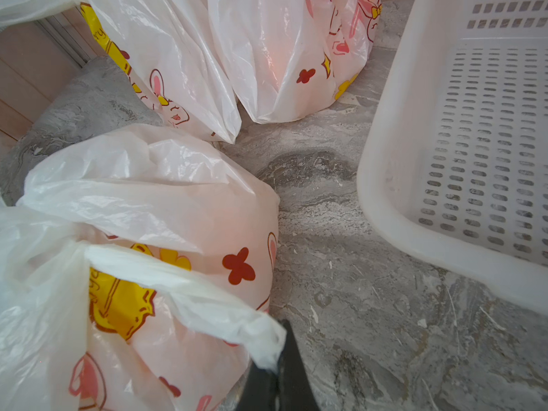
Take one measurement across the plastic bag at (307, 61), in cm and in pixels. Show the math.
True span ≈ 16.3 cm
Edges: (221, 61), (365, 61)
Span in the image = 365 − 221 = 144 px
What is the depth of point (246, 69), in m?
0.235
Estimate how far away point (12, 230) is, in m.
0.127
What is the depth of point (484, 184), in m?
0.207
